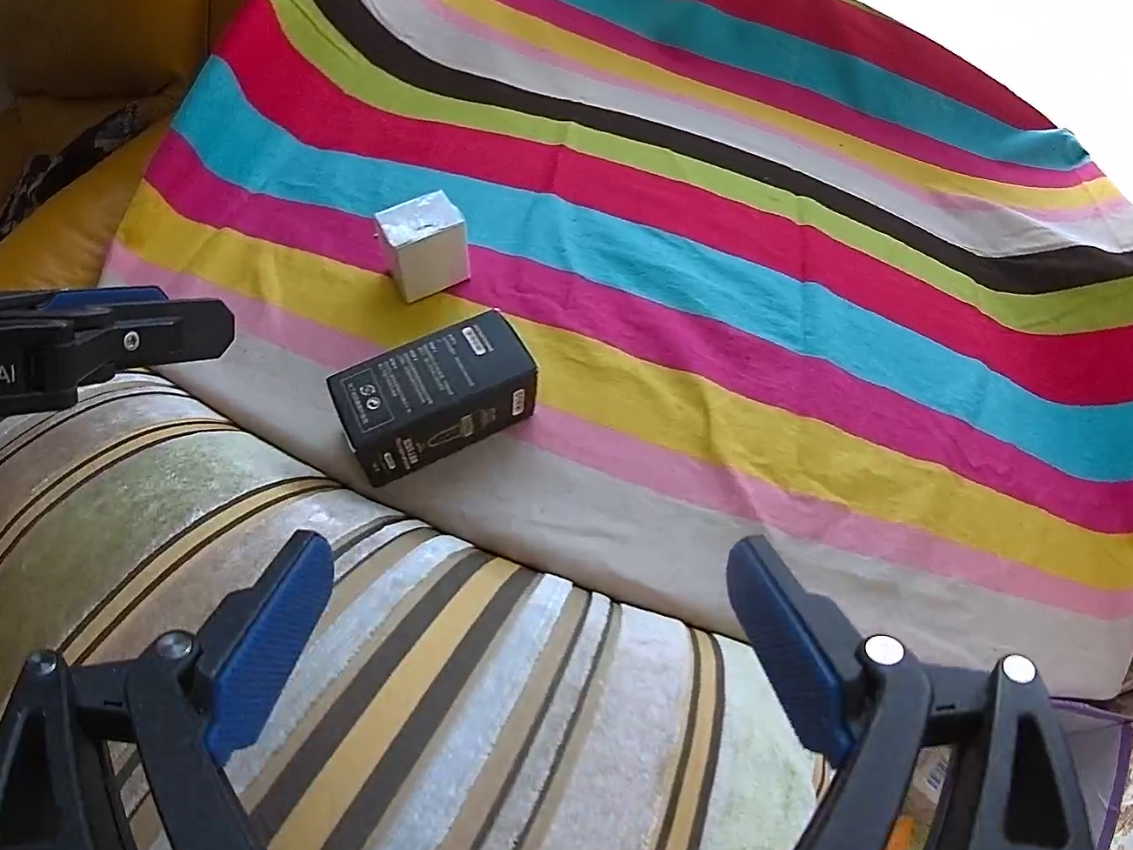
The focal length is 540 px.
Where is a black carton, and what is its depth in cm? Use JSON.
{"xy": [435, 396], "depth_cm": 20.4}
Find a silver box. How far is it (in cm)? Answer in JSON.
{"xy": [424, 257], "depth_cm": 25.8}
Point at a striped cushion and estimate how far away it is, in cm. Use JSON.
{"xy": [437, 699], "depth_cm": 12.2}
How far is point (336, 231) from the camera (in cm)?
31.0
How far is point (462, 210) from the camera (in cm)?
32.4
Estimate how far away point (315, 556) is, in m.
0.103
